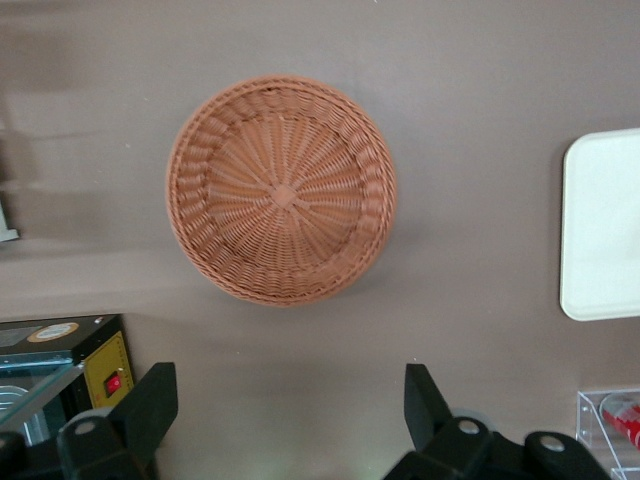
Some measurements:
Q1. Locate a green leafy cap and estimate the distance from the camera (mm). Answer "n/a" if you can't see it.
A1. n/a

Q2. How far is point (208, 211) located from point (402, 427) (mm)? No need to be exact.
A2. ~458 mm

